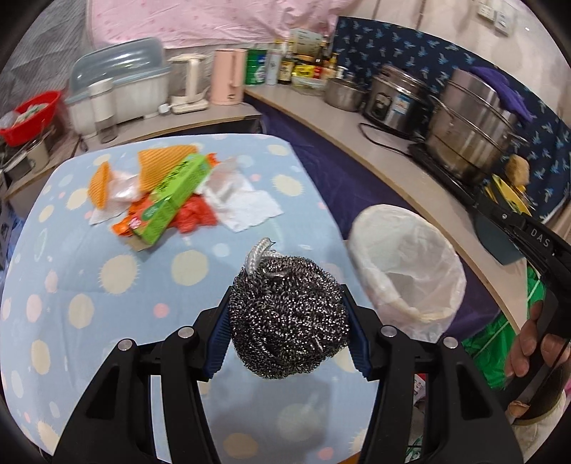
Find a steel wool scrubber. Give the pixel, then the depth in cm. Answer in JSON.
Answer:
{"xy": [288, 318], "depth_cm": 7.9}

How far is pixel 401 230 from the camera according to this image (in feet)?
1.47

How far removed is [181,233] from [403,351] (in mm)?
313

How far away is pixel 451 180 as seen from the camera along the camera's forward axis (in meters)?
0.49

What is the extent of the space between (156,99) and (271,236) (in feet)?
2.25

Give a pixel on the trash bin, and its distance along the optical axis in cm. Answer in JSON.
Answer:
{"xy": [410, 264], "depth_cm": 46.0}

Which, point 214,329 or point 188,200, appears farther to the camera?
point 188,200

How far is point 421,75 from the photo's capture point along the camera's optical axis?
2.196 ft

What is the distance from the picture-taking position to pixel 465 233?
0.40 meters

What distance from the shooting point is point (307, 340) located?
7.6 centimetres

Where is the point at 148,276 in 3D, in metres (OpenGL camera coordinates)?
(-0.182, -0.059, -0.246)

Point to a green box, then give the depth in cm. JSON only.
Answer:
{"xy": [171, 196], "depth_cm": 26.6}

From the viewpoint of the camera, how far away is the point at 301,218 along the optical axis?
1.237 ft

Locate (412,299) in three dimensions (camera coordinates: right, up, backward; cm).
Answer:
(28.9, -15.6, -42.9)

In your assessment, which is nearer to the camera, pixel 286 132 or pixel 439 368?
pixel 439 368

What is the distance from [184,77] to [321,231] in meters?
0.74

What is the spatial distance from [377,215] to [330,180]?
351mm

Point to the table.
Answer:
[89,278]

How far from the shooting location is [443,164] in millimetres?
517

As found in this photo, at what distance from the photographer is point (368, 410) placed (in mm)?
190

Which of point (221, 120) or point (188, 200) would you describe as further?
point (221, 120)
